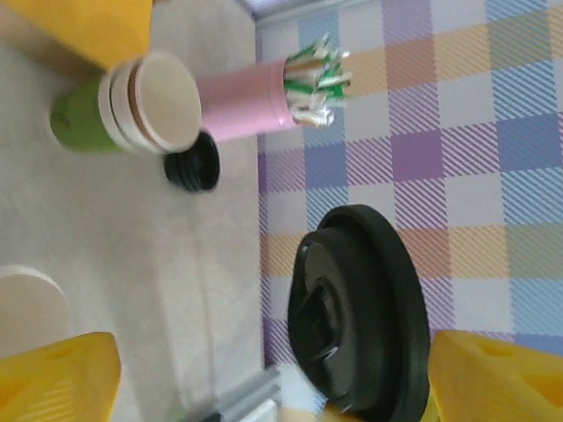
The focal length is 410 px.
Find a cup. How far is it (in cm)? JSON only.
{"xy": [9, 311], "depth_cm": 31.4}
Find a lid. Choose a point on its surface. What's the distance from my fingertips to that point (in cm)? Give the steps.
Where the fingertips would meet: at (273, 353), depth ≈ 9.3 cm
Lid: at (357, 321), depth ≈ 13.4 cm
Ahead = object depth - fingertip depth = 13.4 - 9.3 = 4.1 cm
Right of the fingertips ≈ 2.8 cm
Down from the fingertips ≈ 0.5 cm
Total distance = √(ahead² + right² + down²) = √(4.1² + 2.8² + 0.5²) = 5.0 cm
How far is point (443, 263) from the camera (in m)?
0.712
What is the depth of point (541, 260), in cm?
64.5
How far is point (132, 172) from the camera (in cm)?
51.4
